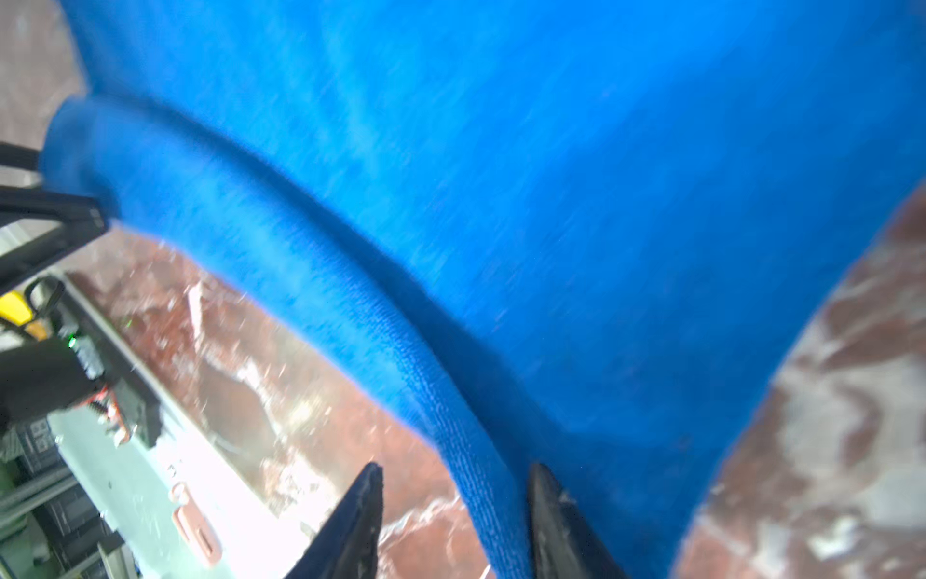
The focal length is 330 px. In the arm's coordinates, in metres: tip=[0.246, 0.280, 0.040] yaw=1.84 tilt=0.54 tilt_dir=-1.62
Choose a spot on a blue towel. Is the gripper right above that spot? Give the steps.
Blue towel: pixel (551, 200)
Spot straight below the gripper: (450, 473)
Error right in the picture ≈ 0.018 m
Error up in the picture ≈ 0.072 m
Picture right, in the arm's axes = (cos(yaw), sin(yaw)) = (cos(1.84), sin(1.84)) = (-0.266, 0.964)
Picture up, in the arm's axes = (-sin(yaw), cos(yaw)) = (-0.964, -0.266)
Move = error right × picture right + error up × picture up = 0.018 × (-0.266, 0.964) + 0.072 × (-0.964, -0.266) = (-0.074, -0.002) m
New position = tip + move = (0.246, 0.280) + (-0.074, -0.002) = (0.172, 0.278) m
Length of the move = √((-0.074)² + (-0.002)²) = 0.074 m
Lined up (within 0.02 m)? 0.074 ≥ 0.02, so no
